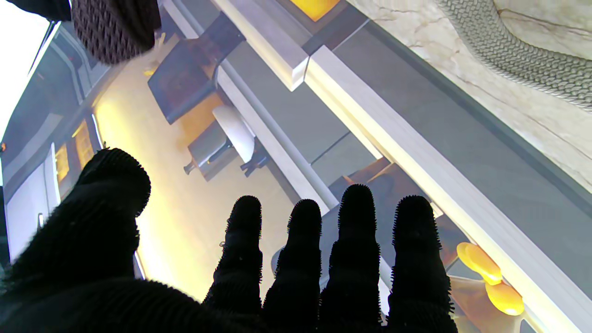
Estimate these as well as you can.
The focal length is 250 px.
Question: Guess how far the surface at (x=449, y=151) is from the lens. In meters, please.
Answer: ~0.355 meters

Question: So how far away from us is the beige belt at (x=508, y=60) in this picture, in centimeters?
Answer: ~21.6 centimeters

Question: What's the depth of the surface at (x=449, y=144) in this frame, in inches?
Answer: ~14.0 inches

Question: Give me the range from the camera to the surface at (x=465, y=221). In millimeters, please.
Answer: ~330 millimeters

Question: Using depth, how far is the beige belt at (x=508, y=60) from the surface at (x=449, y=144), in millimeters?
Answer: ~156 millimeters

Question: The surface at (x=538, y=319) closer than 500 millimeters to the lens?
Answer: yes

